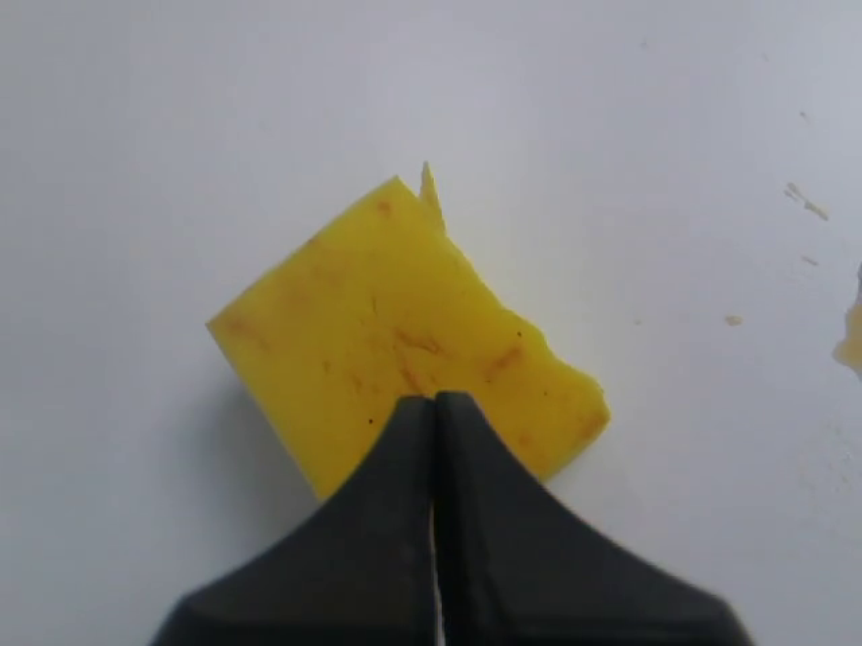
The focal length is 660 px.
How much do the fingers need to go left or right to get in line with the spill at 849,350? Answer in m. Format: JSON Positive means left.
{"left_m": -0.16}

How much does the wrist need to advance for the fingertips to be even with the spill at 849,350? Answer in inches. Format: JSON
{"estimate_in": 5}

